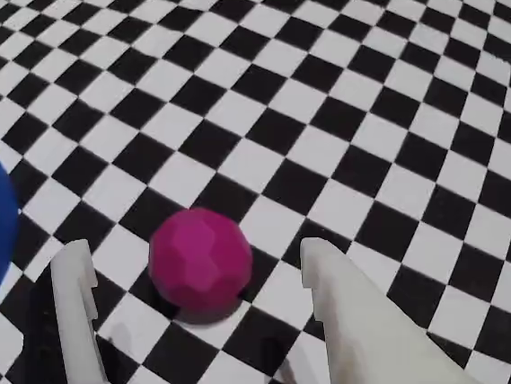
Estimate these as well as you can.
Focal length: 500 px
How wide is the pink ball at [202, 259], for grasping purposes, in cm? 3.3
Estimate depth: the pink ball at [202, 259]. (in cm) 14.3
